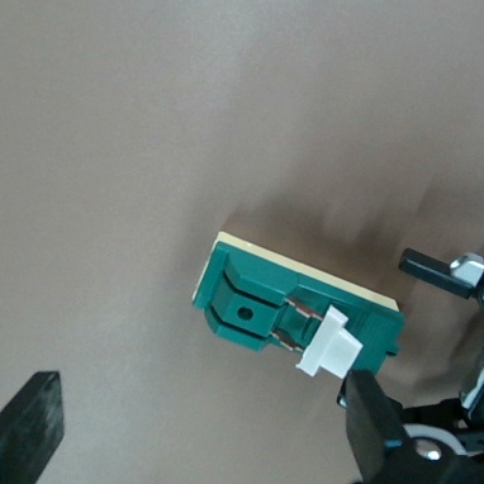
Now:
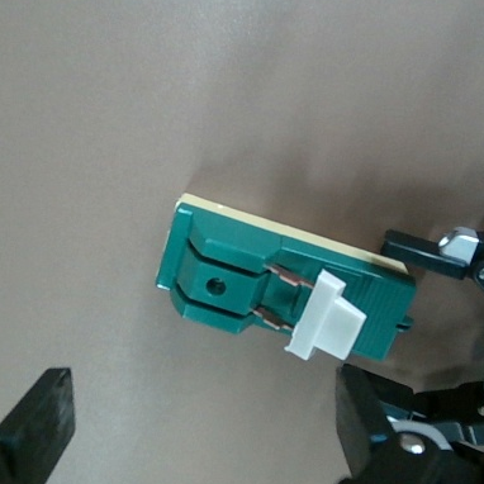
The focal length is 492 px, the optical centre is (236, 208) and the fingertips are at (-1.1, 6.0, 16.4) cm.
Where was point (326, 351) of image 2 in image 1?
[328, 370]
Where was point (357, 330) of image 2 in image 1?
[355, 356]
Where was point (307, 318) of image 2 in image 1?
[315, 344]
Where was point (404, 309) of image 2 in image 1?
[393, 340]
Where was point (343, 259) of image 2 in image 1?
[348, 296]
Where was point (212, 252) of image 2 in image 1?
[244, 286]
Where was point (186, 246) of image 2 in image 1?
[222, 278]
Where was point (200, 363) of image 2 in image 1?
[221, 369]
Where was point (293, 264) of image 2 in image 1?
[307, 298]
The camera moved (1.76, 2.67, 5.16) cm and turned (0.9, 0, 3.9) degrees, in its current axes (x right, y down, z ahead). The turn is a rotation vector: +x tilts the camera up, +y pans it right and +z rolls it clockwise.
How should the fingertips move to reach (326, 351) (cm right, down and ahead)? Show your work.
Match in image 1: (328, 370)
Lens distortion: small
Corrected for the turn = (328, 370) rotated by (-0.9, 0, -3.9) degrees = (340, 372)
Disparity in y = 372 - 351 = 21 px
Pixels from centre = 372 - 208 = 164 px
Depth = (focal length * move down - pixels from centre * move ahead) / disparity = (492 * 2.67 - 164 * 5.16) / 21 = (1313.64 - 846.24) / 21 = 467.4 / 21 = 22.3 cm
Right of the camera = (x - centre x) * depth / focal length = (326 - 236) * 22.3 / 492 = 4.1 cm
Down from the camera = (y - centre y) * depth / focal length = (351 - 208) * 22.3 / 492 = 6.5 cm
Offset = (right, down, depth) - fingertips = (4.1, 6.5, 22.3) - (-1.1, 6.0, 16.4) = (5.2, 0.5, 5.9) cm
Between the fingers? no
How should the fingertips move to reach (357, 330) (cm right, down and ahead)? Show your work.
Match in image 1: (355, 356)
Lens distortion: small
Corrected for the turn = (355, 356) rotated by (-0.9, 0, -3.9) degrees = (366, 356)
Disparity in y = 356 - 330 = 26 px
Pixels from centre = 356 - 208 = 148 px
Depth = (focal length * move down - pixels from centre * move ahead) / disparity = (492 * 2.67 - 148 * 5.16) / 26 = (1313.64 - 763.68) / 26 = 549.96 / 26 = 21.2 cm
Right of the camera = (x - centre x) * depth / focal length = (357 - 236) * 21.2 / 492 = 5.2 cm
Down from the camera = (y - centre y) * depth / focal length = (330 - 208) * 21.2 / 492 = 5.3 cm
Offset = (right, down, depth) - fingertips = (5.2, 5.3, 21.2) - (-1.1, 6.0, 16.4) = (6.3, -0.7, 4.8) cm
Between the fingers? no
